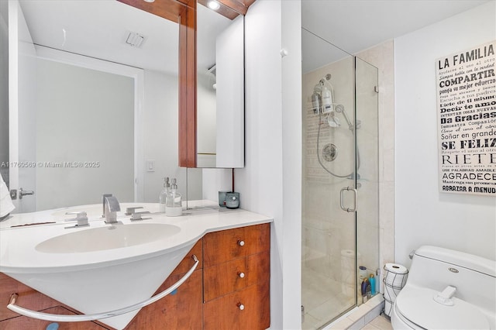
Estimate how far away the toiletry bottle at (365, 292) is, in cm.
190.6
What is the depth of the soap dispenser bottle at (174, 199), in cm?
132.6
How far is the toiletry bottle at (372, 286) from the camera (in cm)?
198.4
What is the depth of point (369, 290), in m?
1.943
